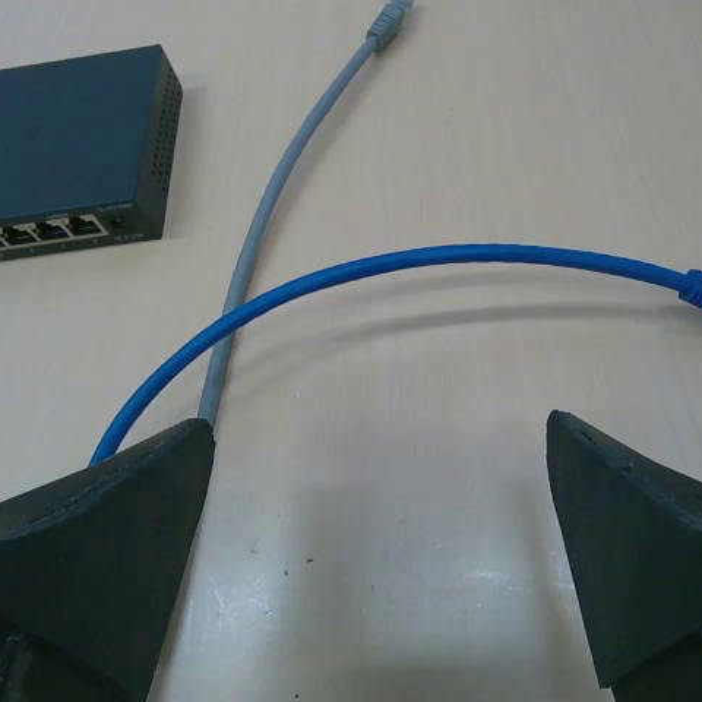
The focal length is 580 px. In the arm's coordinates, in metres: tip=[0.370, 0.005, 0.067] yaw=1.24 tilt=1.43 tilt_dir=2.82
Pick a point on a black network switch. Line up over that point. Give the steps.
Black network switch: pixel (51, 154)
Going straight down, the gripper lands at: (396, 485)
Gap right in the image ≈ -0.141 m
Gap up in the image ≈ 0.139 m
Image right, in the arm's axes = (cos(yaw), sin(yaw)) = (cos(1.24), sin(1.24)) = (0.325, 0.946)
Image up, in the arm's axes = (-sin(yaw), cos(yaw)) = (-0.946, 0.325)
Move = gap right * image right + gap up * image up = -0.141 * (0.325, 0.946) + 0.139 * (-0.946, 0.325) = (-0.177, -0.088) m
New position = tip + move = (0.370, 0.005) + (-0.177, -0.088) = (0.193, -0.083) m
Distance to move = sqrt((-0.177)^2 + (-0.088)^2) = 0.198 m
Lined up to begin with (within 0.02 m)? 0.198 >= 0.02, so no
